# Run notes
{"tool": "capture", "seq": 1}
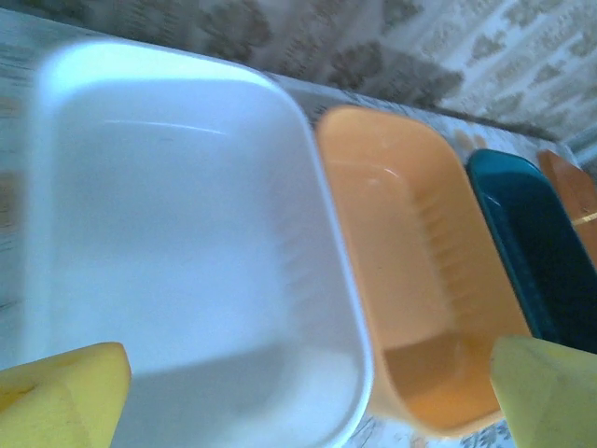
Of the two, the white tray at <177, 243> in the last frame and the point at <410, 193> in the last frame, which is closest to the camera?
the white tray at <177, 243> in the last frame

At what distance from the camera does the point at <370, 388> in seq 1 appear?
around 201 mm

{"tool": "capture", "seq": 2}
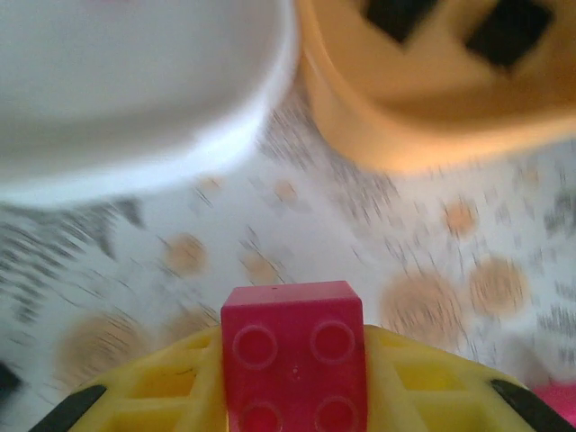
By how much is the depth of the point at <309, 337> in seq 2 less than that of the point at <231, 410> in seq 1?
143 mm

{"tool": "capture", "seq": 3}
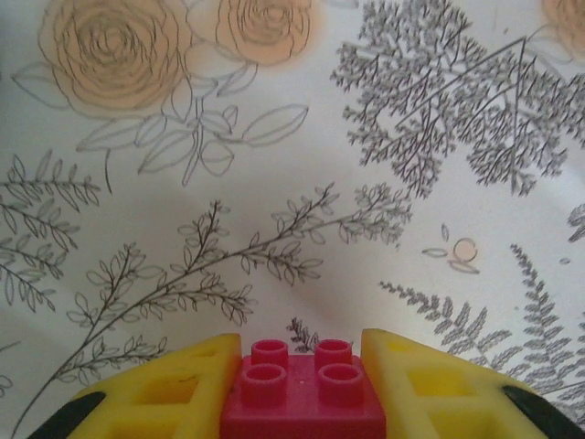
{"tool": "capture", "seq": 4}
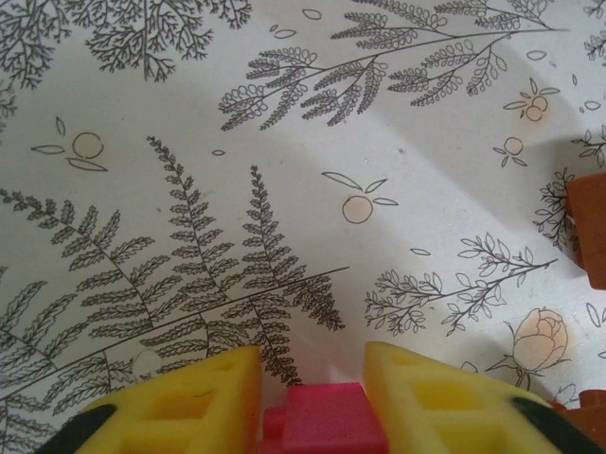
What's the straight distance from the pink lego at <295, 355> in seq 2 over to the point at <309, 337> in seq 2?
around 5 mm

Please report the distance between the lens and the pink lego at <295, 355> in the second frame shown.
around 77 mm

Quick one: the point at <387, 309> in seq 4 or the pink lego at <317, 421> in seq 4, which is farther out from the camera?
the point at <387, 309> in seq 4

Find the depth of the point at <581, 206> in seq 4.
around 103 mm

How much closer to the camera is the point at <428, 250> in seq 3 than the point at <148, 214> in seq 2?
64 mm

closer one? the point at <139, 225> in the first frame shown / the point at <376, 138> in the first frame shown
the point at <139, 225> in the first frame shown

